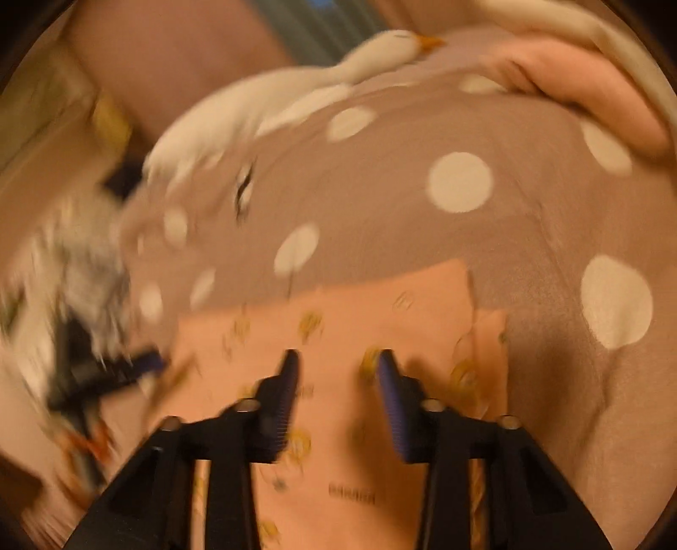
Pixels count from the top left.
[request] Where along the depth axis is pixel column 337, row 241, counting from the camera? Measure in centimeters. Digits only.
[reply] 28.0
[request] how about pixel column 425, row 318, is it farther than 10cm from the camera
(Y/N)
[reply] Y
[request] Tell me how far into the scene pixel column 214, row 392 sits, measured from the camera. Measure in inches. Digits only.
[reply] 9.3
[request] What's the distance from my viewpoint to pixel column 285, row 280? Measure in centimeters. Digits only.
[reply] 29.3
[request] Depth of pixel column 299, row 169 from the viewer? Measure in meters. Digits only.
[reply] 0.330
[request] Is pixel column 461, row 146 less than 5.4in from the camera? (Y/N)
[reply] N
